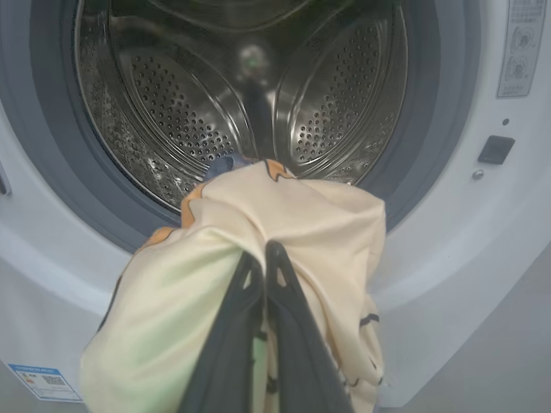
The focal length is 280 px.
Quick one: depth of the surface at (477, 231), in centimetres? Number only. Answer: 24.8
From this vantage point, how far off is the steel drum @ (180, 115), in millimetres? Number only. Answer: 549
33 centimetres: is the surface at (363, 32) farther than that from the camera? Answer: Yes
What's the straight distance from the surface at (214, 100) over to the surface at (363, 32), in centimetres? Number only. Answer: 29.6
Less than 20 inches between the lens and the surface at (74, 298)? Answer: Yes
